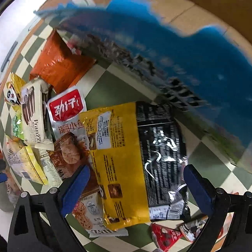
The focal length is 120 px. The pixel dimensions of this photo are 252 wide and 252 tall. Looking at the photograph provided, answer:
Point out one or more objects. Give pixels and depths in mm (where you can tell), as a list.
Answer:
- big yellow bag (118, 155): 123 mm
- blue-sided cardboard box (211, 64)
- black packet (160, 143)
- small red wrapper (164, 238)
- panda-print bag (13, 91)
- red-and-white pouch (65, 108)

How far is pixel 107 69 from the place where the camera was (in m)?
0.158

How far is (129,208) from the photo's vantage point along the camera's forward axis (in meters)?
0.119

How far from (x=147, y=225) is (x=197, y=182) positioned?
14.9cm

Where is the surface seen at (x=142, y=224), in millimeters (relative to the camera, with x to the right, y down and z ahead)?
(24, 166, 149)

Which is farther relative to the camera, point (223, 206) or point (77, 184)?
point (77, 184)

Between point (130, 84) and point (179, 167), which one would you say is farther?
point (130, 84)

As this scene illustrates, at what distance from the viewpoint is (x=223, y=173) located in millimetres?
129

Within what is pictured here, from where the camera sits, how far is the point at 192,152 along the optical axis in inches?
5.48

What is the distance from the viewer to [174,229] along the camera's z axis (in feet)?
0.463

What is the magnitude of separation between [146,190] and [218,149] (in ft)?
0.383

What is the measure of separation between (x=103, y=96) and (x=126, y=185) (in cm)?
11.6

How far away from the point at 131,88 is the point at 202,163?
142 millimetres

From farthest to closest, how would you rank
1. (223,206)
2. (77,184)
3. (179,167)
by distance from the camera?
(179,167)
(77,184)
(223,206)

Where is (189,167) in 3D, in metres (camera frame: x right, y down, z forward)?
(0.055, 0.036, 0.090)

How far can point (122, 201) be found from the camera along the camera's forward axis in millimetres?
120

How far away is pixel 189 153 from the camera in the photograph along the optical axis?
0.460ft

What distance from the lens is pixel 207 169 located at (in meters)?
0.135
